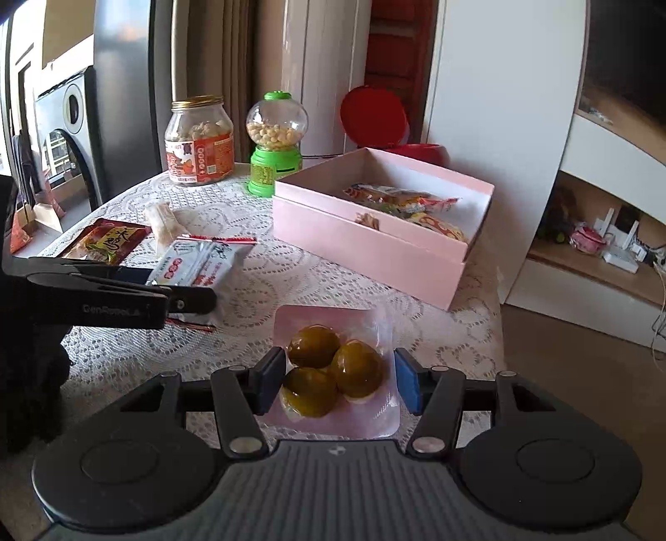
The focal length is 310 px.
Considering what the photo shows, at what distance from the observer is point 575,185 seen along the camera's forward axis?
949 mm

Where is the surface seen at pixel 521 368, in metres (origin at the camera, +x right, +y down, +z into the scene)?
(0.606, 0.286, 0.866)

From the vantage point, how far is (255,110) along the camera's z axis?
1.207ft

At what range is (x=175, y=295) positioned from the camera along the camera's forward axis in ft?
0.59

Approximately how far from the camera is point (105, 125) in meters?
0.68

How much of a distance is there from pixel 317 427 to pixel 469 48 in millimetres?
957

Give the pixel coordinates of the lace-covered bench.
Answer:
(291, 274)

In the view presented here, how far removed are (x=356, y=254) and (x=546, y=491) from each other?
0.26m

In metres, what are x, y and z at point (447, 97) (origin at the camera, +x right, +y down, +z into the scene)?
(0.318, -0.533, 0.748)

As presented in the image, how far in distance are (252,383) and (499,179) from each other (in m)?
0.96

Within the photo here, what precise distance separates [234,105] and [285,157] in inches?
18.32

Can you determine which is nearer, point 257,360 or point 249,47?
point 257,360

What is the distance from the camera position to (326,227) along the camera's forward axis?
11.25 inches

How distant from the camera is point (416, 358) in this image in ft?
0.71

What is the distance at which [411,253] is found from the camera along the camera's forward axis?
25.0 centimetres

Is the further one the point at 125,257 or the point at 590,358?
the point at 590,358

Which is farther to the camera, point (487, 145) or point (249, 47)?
point (487, 145)

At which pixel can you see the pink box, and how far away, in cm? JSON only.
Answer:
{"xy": [374, 250], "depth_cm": 26.9}

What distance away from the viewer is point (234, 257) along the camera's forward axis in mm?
244
